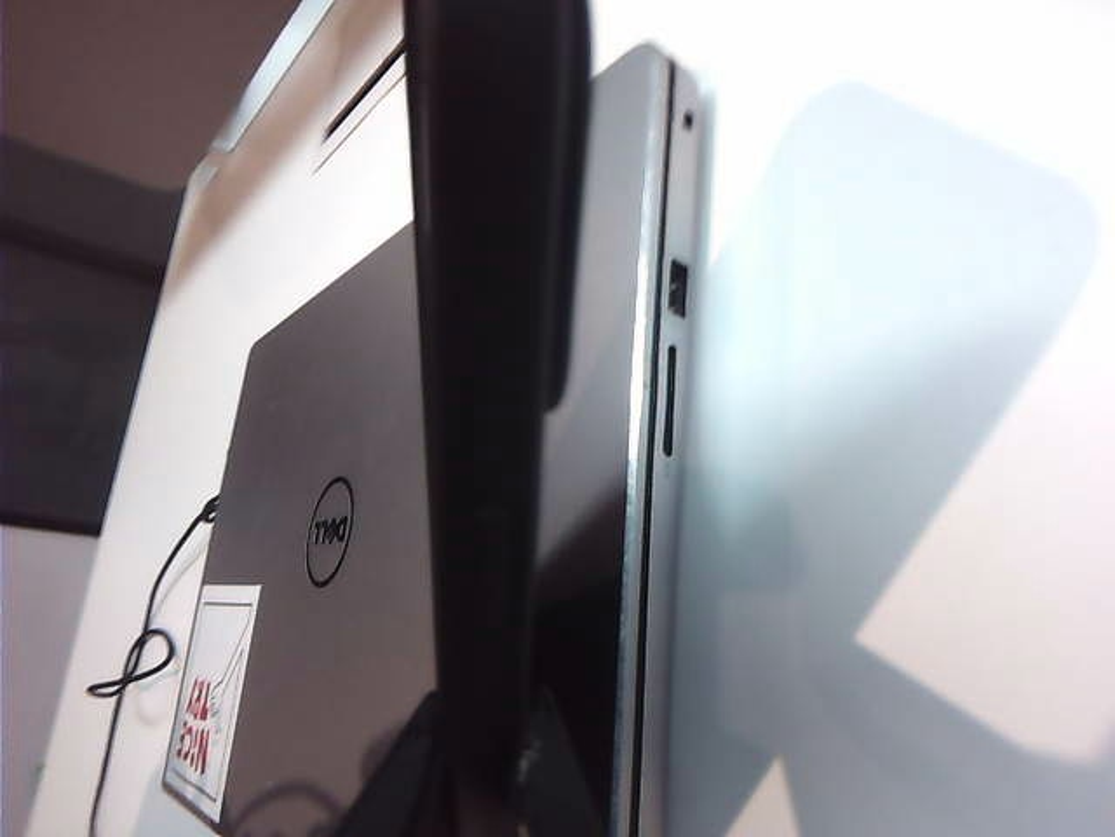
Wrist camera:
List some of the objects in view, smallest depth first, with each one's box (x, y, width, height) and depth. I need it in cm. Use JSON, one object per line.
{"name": "gray Dell laptop", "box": [164, 47, 538, 788], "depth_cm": 28.0}
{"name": "black cable", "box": [85, 497, 135, 340], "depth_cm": 56.4}

